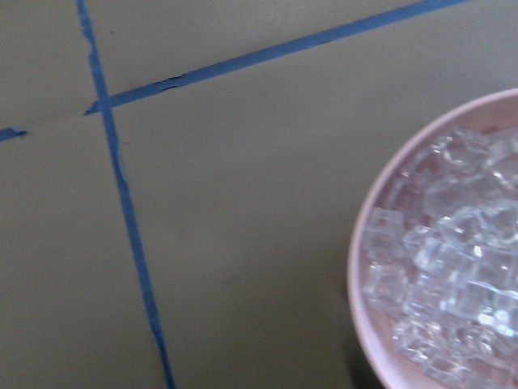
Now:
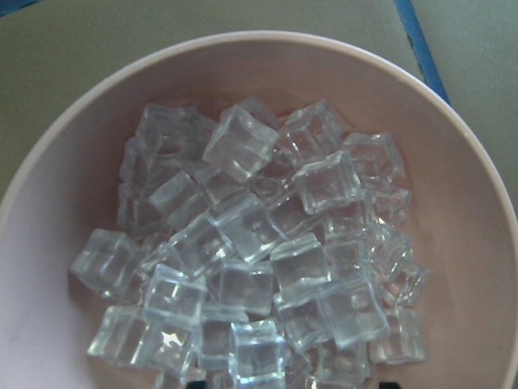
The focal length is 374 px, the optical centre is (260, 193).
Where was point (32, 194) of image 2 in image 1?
[391, 173]
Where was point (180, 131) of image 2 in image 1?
[468, 145]
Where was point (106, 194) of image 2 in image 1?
[391, 183]
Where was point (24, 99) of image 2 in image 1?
[311, 109]
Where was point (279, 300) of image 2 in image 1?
out of view
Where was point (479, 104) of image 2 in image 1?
out of view
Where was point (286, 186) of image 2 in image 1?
out of view
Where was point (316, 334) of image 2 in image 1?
out of view
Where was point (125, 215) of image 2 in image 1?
[399, 200]
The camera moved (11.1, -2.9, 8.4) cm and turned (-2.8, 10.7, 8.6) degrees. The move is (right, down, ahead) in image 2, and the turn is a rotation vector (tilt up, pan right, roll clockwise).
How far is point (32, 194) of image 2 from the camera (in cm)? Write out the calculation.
Match in image 1: (391, 173)
Lens distortion: small
Without the rotation = (391, 173) rotated by (2.8, -10.7, -8.6) degrees = (312, 142)
Parallax in x = 312 − 32 = 280 px
Pixels from centre = 312 − 260 = 52 px
Depth = (focal length × move right − pixels from centre × move ahead) / parallax = (374 × 11.1 − 52 × 8.4) / 280 = (4151.4 − 436.8) / 280 = 3714.6 / 280 = 13.3 cm
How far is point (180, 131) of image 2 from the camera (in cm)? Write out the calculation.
Match in image 1: (468, 145)
Lens distortion: small
Without the rotation = (468, 145) rotated by (2.8, -10.7, -8.6) degrees = (376, 107)
Parallax in x = 376 − 180 = 196 px
Pixels from centre = 376 − 260 = 116 px
Depth = (focal length × move right − pixels from centre × move ahead) / parallax = (374 × 11.1 − 116 × 8.4) / 196 = (4151.4 − 974.4) / 196 = 3177 / 196 = 16.2 cm
